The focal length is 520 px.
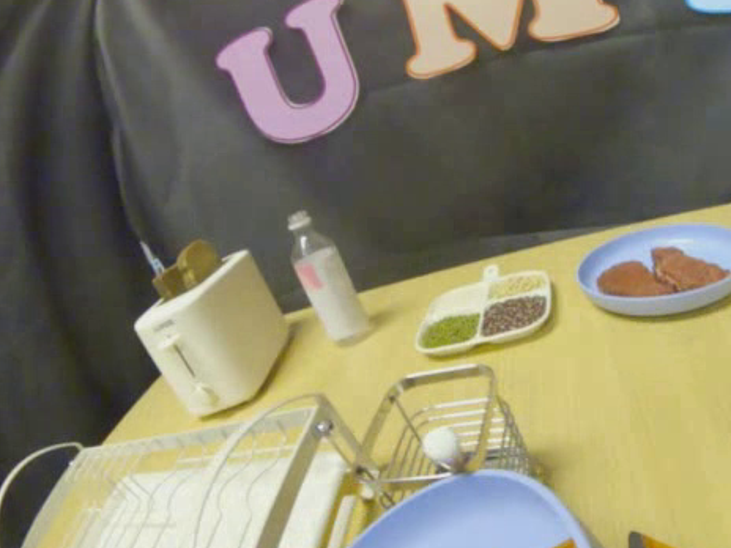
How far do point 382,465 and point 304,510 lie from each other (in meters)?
0.090

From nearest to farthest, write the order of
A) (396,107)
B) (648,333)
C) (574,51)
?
(648,333)
(574,51)
(396,107)

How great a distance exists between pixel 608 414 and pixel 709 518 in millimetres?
143

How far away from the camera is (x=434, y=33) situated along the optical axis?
83.1 cm

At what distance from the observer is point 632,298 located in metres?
0.460

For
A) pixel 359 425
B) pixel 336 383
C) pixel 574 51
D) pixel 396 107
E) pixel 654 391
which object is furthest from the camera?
pixel 396 107

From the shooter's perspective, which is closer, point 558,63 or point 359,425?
point 359,425

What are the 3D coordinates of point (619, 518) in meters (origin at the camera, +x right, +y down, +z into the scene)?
(0.153, 0.185, 0.271)

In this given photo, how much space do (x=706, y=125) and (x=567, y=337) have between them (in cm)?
53.1

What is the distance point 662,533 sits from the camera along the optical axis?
9.56 inches

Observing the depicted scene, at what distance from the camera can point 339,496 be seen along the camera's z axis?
403mm

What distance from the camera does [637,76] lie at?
718 mm

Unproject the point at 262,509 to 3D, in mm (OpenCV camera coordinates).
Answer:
(-122, 241, 450)

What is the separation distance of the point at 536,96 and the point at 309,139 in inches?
17.17

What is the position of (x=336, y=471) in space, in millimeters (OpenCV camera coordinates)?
(-38, 189, 426)

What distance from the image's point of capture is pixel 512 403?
17.40 inches

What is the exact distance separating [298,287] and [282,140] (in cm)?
35.1

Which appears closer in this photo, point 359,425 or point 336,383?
point 359,425

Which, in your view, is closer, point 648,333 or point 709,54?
point 648,333

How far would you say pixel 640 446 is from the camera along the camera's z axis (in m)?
0.319

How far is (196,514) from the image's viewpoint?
0.493m

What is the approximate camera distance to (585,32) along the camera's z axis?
2.393ft

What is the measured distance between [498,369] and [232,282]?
0.422 m
